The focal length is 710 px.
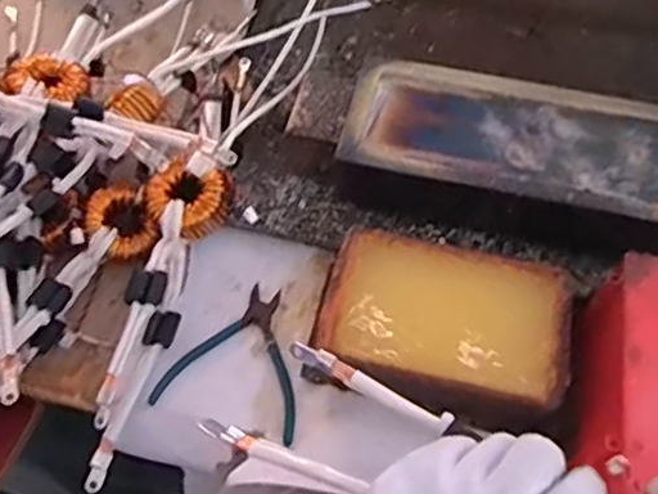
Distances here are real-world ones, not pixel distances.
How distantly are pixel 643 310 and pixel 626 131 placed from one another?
0.217m

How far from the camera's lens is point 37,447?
1.078 m

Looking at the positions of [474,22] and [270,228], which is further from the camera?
[474,22]

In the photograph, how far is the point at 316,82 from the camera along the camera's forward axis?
0.738 meters

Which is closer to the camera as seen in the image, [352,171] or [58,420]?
[352,171]

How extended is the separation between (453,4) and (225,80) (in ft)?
1.046

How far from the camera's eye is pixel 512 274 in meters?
0.628

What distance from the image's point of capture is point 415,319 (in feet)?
1.981

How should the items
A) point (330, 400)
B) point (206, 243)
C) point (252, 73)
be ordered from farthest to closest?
point (252, 73)
point (206, 243)
point (330, 400)

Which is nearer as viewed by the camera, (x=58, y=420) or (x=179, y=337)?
(x=179, y=337)

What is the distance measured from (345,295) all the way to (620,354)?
0.735 ft

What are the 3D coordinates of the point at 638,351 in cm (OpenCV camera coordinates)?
(22.9, 7.8, 52.3)

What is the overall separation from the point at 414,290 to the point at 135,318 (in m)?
0.242

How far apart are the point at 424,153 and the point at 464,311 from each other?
15.7 centimetres

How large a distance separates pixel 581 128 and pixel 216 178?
354 millimetres

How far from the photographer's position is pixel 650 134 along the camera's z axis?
67.8 centimetres

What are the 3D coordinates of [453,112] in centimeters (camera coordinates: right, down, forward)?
(12.1, -13.1, 69.5)

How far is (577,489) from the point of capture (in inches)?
13.16

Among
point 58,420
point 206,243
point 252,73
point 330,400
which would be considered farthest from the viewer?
point 58,420

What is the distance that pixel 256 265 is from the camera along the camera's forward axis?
0.696 meters

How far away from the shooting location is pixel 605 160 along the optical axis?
0.660 metres

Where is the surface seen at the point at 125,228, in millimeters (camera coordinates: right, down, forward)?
(-199, -18, 703)

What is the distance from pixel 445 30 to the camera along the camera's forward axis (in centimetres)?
87.4
